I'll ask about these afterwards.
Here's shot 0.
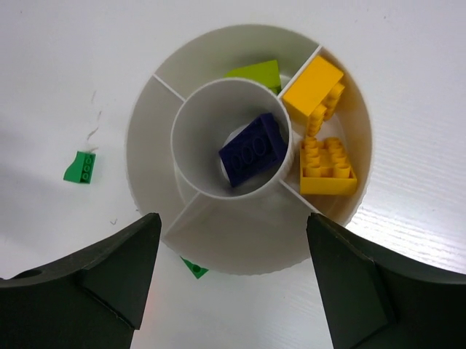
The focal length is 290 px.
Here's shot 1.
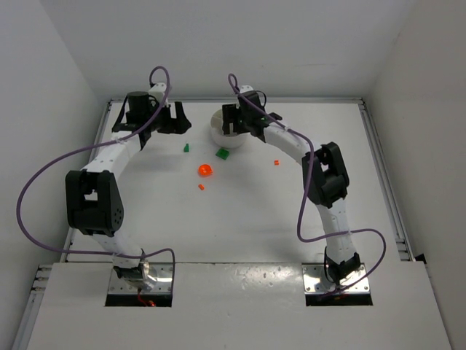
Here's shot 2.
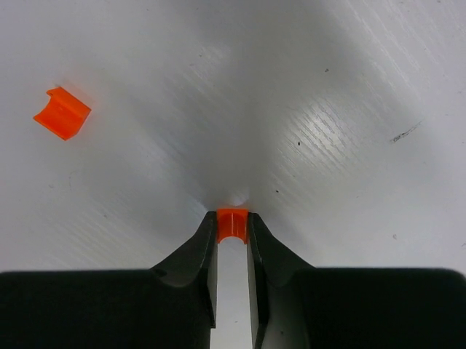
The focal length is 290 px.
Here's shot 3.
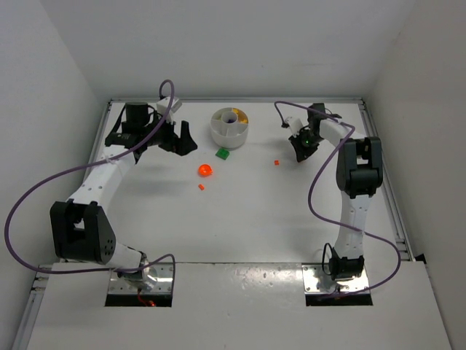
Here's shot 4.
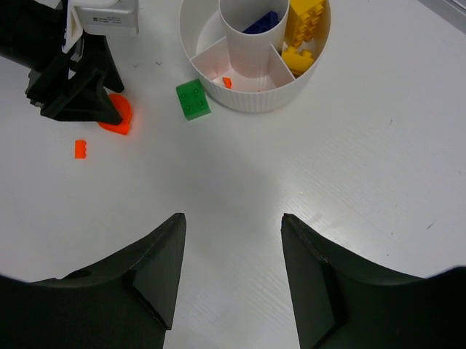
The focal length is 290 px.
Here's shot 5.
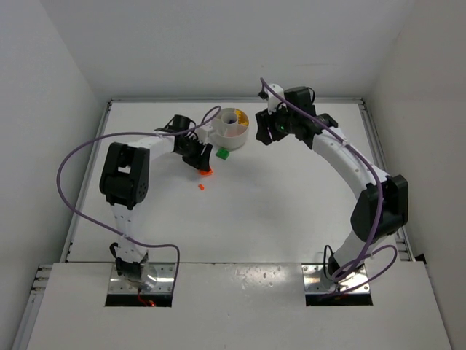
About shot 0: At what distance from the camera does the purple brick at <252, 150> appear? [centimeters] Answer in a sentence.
The image puts the purple brick at <252, 150> at a depth of 19.7 centimetres.
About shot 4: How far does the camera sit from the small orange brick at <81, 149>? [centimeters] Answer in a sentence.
The camera sees the small orange brick at <81, 149> at a depth of 37.1 centimetres.
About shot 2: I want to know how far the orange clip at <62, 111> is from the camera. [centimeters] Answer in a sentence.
The orange clip at <62, 111> has a depth from the camera of 12.5 centimetres.
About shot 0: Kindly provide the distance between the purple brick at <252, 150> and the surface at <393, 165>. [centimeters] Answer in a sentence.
The estimated distance from the surface at <393, 165> to the purple brick at <252, 150> is 12.5 centimetres.
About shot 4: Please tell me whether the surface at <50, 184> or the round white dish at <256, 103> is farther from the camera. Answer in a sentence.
Of the surface at <50, 184> and the round white dish at <256, 103>, the one farther from the camera is the surface at <50, 184>.
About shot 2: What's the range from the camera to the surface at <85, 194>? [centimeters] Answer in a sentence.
From the look of it, the surface at <85, 194> is 14.6 centimetres from the camera.
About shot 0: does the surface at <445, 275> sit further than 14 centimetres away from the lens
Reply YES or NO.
NO
